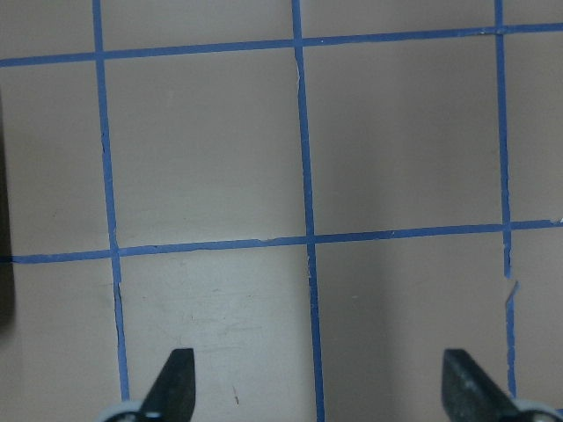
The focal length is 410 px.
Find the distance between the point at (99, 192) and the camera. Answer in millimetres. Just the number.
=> 501
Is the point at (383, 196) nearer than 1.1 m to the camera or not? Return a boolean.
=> True
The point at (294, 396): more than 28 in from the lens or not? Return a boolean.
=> False
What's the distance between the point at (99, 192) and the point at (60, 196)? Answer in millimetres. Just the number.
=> 49
